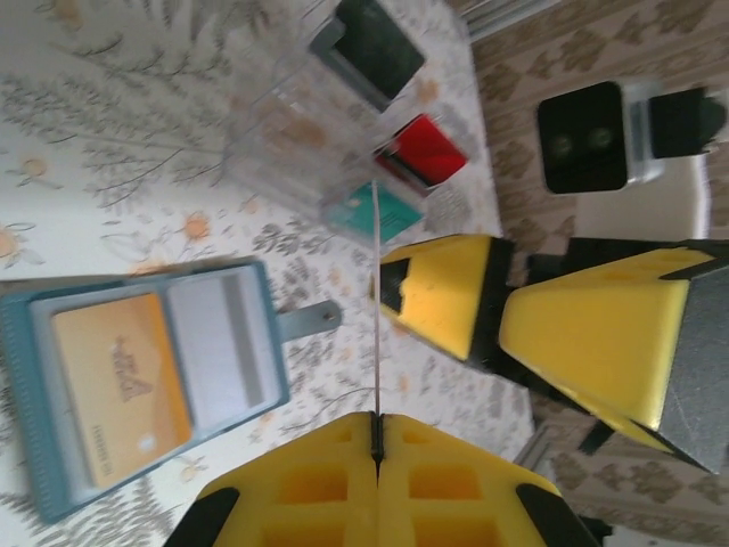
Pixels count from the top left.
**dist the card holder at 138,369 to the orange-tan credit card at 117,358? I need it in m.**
0.013 meters

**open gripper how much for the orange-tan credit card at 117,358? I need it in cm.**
5.2 centimeters

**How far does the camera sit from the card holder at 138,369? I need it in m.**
0.231 meters

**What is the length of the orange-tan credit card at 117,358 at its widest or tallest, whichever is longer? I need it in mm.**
85 millimeters

